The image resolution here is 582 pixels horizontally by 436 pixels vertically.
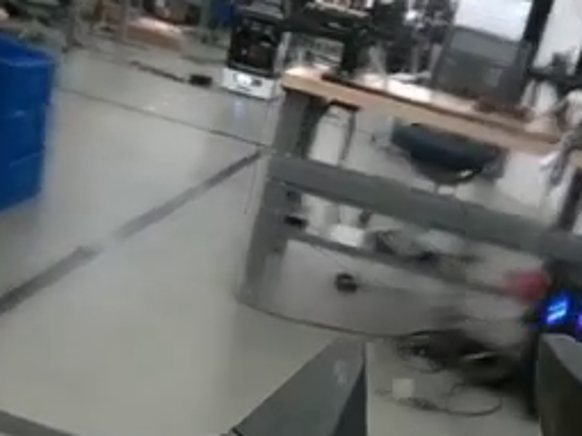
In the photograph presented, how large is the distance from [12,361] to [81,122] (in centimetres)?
263.3

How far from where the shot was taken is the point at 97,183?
3519mm

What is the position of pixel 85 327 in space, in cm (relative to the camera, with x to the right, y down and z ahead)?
(-60.1, 32.7, 228.0)

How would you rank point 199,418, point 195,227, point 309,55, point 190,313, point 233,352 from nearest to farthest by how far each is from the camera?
point 199,418 → point 233,352 → point 190,313 → point 309,55 → point 195,227

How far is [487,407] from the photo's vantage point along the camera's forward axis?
2.296 meters

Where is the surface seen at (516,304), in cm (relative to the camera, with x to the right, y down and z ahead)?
(84.2, 32.3, 266.4)

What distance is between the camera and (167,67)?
18.052 feet

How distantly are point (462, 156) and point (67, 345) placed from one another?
5.632 ft

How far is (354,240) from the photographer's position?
9.784 ft

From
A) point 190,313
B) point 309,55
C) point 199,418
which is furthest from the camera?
point 309,55

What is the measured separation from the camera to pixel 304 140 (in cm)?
270.4

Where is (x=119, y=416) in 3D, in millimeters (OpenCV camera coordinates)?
(-417, 494, 1885)

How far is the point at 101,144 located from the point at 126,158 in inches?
8.14

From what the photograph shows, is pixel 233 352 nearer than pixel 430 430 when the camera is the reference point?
No

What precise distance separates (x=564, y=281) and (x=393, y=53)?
101.5 centimetres

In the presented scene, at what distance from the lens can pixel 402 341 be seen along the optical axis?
2.623m

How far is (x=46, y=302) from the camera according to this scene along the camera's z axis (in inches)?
93.89

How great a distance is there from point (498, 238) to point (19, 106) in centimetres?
180.8

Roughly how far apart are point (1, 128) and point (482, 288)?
72.64 inches

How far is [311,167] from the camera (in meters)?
2.547

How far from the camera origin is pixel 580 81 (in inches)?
95.75

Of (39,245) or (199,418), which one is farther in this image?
(39,245)
